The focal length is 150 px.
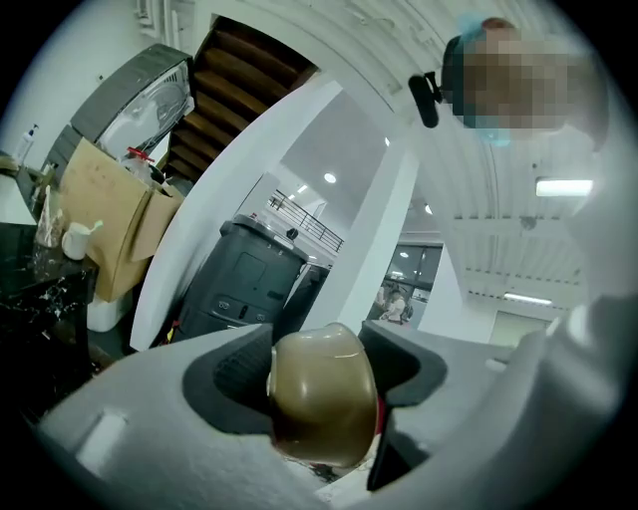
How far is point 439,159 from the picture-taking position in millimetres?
1233

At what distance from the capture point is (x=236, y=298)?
0.74m

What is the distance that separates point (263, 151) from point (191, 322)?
3.972ft

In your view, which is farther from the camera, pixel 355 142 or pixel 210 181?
pixel 355 142

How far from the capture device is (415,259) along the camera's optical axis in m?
5.61

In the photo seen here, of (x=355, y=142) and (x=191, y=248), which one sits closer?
(x=191, y=248)

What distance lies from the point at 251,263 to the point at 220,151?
1.83 meters

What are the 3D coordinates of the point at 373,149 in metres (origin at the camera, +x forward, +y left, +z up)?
(4.007, -1.709, 3.193)

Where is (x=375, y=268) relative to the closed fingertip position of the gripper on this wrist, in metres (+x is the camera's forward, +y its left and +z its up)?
(0.676, -0.301, -0.035)

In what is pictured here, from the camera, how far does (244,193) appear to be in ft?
5.01

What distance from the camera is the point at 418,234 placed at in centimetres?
557.7

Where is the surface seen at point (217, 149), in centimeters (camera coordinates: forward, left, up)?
(153.8, 132.2, 135.2)

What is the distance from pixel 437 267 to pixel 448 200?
14.731ft

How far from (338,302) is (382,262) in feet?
1.09

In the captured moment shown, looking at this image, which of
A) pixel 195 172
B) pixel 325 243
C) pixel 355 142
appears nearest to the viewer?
pixel 195 172

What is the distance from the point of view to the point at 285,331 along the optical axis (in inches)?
46.48

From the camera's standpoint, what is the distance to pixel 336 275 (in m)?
0.87

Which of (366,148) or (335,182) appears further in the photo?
(335,182)

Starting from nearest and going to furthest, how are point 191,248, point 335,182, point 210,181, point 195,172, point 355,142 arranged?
point 210,181, point 191,248, point 195,172, point 355,142, point 335,182

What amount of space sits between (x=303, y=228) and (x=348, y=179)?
8.225ft

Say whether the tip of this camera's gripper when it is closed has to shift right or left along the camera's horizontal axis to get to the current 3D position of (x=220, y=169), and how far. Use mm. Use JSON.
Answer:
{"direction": "left", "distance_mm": 461}

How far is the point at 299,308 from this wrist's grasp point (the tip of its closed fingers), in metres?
1.20

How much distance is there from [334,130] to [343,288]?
5.02 meters

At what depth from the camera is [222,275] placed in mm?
712

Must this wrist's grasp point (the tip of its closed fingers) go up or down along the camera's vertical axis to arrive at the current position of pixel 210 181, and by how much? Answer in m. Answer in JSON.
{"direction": "up", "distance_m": 0.374}

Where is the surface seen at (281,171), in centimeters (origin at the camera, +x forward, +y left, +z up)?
(524.3, 139.2, 306.4)

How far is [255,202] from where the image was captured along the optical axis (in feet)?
6.10
